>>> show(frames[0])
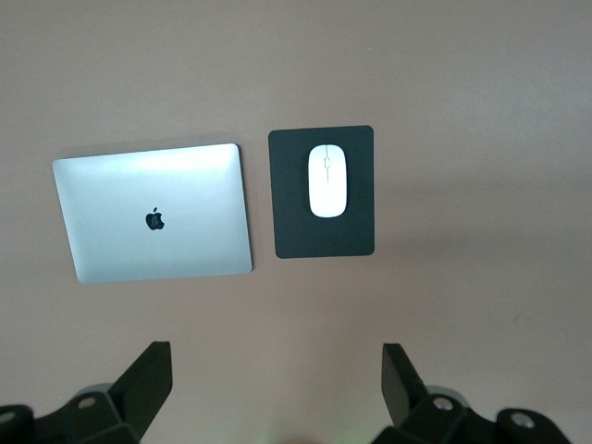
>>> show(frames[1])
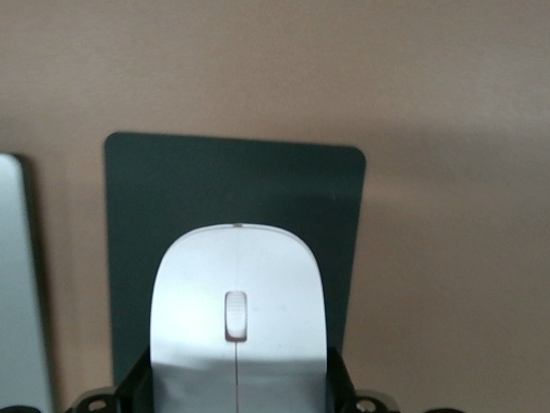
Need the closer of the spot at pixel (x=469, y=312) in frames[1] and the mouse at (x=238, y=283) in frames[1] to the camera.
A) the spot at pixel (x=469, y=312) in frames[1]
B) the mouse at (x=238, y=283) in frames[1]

B) the mouse at (x=238, y=283) in frames[1]

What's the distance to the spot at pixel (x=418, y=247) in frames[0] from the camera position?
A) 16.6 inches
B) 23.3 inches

B) 23.3 inches

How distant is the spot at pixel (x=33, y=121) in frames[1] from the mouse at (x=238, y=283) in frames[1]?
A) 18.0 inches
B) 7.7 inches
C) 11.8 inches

B) 7.7 inches

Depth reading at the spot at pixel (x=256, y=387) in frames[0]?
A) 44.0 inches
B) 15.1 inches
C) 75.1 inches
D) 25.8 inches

D) 25.8 inches

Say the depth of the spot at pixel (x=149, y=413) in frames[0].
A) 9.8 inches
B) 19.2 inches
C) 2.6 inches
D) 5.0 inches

D) 5.0 inches

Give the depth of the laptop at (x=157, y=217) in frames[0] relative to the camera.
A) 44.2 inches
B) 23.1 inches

B) 23.1 inches

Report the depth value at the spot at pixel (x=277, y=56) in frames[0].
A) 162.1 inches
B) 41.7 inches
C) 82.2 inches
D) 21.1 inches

D) 21.1 inches

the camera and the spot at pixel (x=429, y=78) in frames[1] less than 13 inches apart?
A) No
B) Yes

B) Yes

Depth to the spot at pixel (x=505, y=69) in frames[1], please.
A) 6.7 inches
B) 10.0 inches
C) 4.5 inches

B) 10.0 inches

